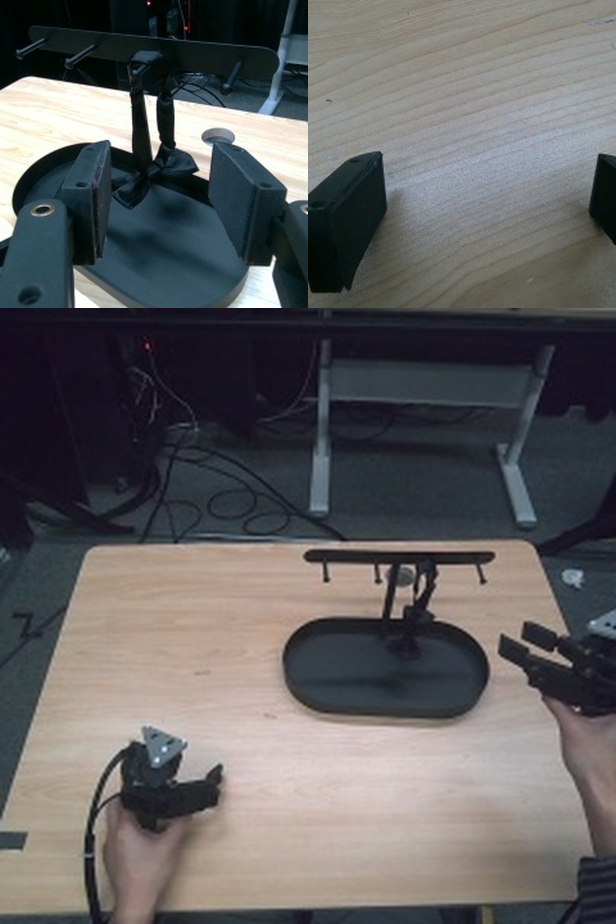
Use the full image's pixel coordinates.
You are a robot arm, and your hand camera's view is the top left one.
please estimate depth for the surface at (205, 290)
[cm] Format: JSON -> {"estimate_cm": 26}
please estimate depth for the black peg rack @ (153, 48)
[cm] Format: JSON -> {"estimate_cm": 23}
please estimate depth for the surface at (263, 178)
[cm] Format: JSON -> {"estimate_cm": 8}
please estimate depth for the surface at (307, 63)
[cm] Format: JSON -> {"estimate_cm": 140}
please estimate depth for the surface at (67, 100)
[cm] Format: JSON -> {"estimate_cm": 58}
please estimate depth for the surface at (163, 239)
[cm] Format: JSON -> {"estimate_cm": 30}
